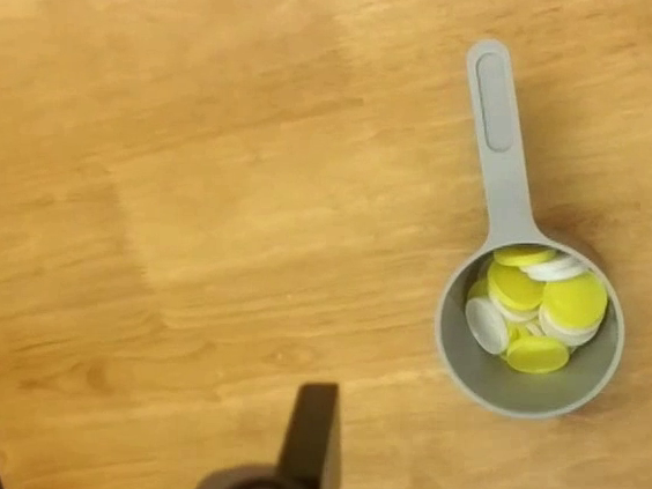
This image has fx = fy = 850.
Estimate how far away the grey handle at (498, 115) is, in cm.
35.9
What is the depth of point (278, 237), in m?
0.46
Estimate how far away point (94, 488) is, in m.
0.55
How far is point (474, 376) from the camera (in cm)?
41.2
